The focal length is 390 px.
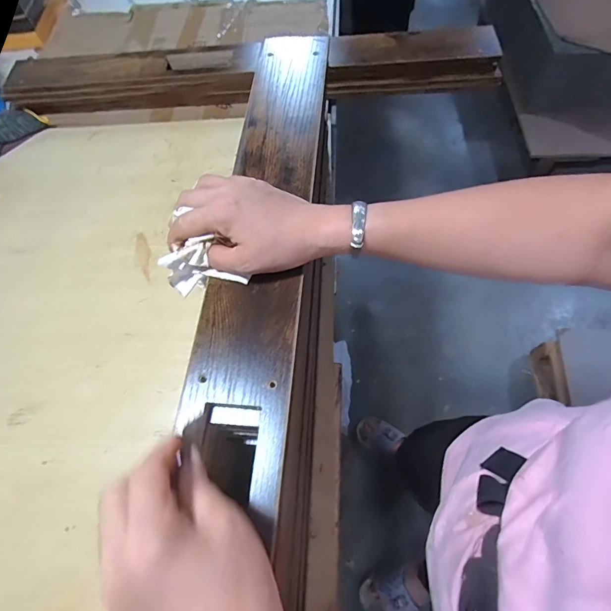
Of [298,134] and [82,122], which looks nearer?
[298,134]

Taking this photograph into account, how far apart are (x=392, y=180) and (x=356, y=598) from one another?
165.7cm

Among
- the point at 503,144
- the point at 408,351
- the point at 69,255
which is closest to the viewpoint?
the point at 69,255

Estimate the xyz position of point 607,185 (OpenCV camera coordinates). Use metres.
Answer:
(0.212, -0.084, 0.273)

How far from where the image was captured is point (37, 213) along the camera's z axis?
0.648 metres

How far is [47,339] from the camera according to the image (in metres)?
0.540

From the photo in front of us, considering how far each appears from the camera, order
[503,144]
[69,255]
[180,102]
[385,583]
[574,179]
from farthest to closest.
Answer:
[503,144]
[385,583]
[180,102]
[69,255]
[574,179]

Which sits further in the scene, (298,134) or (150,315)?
(150,315)

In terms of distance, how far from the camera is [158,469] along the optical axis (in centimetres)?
21.5

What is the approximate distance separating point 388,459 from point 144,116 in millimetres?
1080

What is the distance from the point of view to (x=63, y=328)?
54.6 cm

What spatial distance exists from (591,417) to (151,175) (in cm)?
68.5

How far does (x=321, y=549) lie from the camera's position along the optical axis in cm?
41.1

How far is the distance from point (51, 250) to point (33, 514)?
379 mm

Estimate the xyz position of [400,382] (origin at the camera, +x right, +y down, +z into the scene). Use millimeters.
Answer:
(318, 258, 1286)

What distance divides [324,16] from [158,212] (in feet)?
1.968

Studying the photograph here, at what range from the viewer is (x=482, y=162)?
1.814m

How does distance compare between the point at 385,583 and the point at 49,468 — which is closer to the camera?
the point at 49,468

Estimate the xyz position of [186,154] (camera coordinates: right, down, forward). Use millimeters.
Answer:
(-209, -265, 683)

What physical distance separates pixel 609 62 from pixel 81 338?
1.828 m

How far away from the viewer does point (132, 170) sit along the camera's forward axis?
681mm

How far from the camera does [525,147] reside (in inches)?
66.85

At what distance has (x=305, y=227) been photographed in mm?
314
